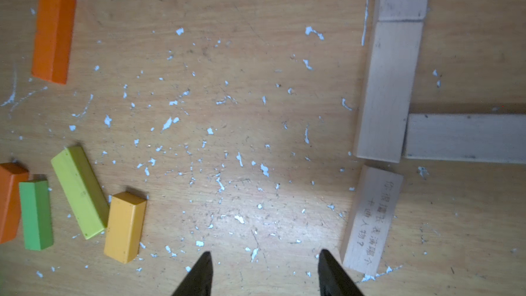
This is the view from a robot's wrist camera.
Determine if the end effector, advanced 2 in along its pointing direction, would still be short of the yellow-green block at (72, 167).
1: Yes 2: No
Answer:
1: Yes
In this wrist-cam shot, is the green block at (34, 192) on the left or the right side of the fingers?
1: right 2: left
Answer:
2: left
In the left-right direction, how far is the yellow-green block at (72, 167) from the fingers?
1: right by 8 in 2: left by 8 in
Answer:
2: left by 8 in
Along the gripper's pointing direction, would the green block at (34, 192) lie beyond a 3 in advance?
1: Yes 2: No
Answer:
1: Yes
